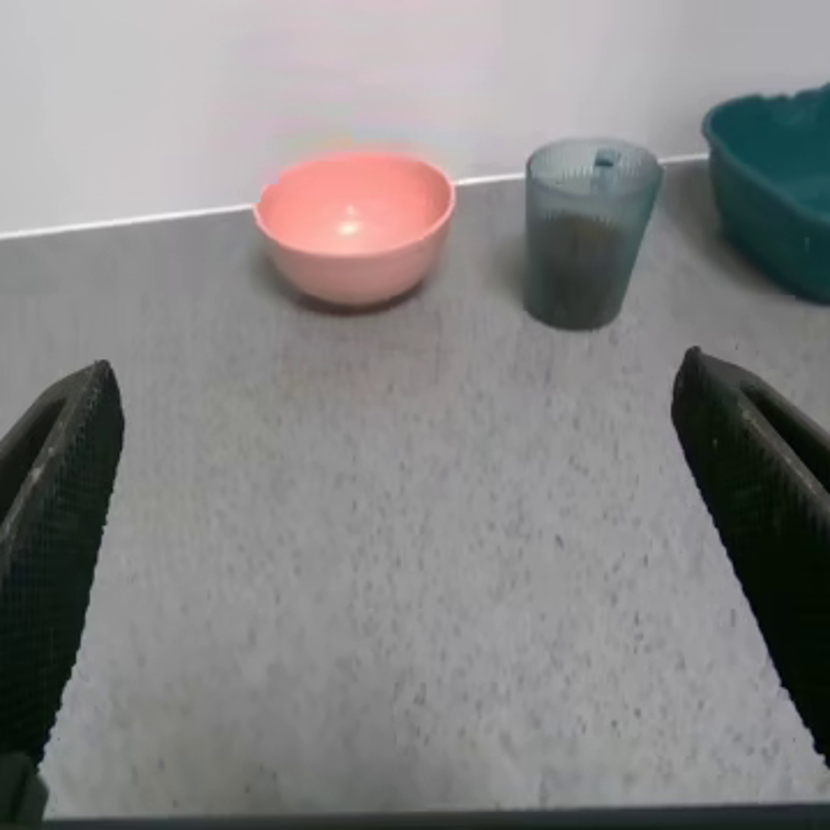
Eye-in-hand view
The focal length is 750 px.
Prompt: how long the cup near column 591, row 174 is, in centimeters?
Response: 13.2

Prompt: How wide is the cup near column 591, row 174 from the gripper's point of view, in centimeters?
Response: 7.2

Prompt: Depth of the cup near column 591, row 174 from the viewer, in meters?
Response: 0.521

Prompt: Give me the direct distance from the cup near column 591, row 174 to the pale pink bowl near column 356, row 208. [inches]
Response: 7.4

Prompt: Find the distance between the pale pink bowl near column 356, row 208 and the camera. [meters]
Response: 0.616

